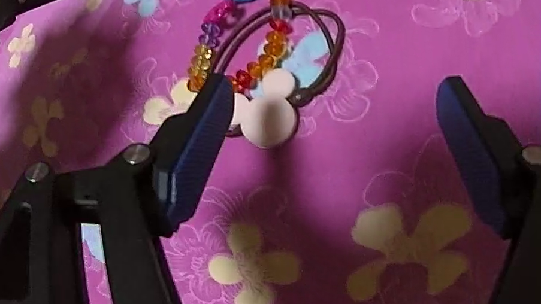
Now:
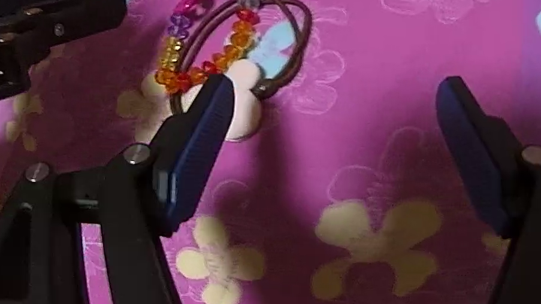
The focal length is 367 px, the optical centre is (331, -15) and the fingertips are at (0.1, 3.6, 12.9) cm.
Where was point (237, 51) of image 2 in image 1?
[271, 60]
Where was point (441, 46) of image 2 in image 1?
[468, 57]
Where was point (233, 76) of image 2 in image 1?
[267, 85]
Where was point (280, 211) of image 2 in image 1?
[313, 216]
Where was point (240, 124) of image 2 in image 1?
[275, 132]
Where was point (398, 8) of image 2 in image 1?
[427, 21]
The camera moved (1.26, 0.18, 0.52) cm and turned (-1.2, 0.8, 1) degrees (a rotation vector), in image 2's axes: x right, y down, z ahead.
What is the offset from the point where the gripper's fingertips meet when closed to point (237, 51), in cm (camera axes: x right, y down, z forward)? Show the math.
Same point in image 1: (271, 60)
Lens distortion: small
Without the rotation = (271, 60) rotated by (1.2, -0.8, -1) degrees = (267, 53)
Disparity in x = 267 - 237 = 30 px
Pixels from centre = 267 - 331 = -64 px
Depth = (focal length × move right - pixels from centre × move ahead) / disparity = (367 × 1.26 - (-64) × 0.52) / 30 = (462.42 - (-33.28)) / 30 = 495.7 / 30 = 16.5 cm
Right of the camera ≈ -4.4 cm
Down from the camera ≈ 3.0 cm
Offset = (right, down, depth) - fingertips = (-4.4, 3.0, 16.5) - (0.1, 3.6, 12.9) = (-4.5, -0.6, 3.6) cm
Would closing now pinch that exact spot? no
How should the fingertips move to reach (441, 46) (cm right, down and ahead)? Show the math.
Same point in image 1: (468, 57)
Lens distortion: too large to triangulate
Depth by eye ≈ 14.5 cm
Right of the camera ≈ 4.5 cm
Down from the camera ≈ 2.5 cm
Offset = (right, down, depth) - fingertips = (4.5, 2.5, 14.5) - (0.1, 3.6, 12.9) = (4.4, -1.1, 1.6) cm
Would closing now pinch that exact spot? no
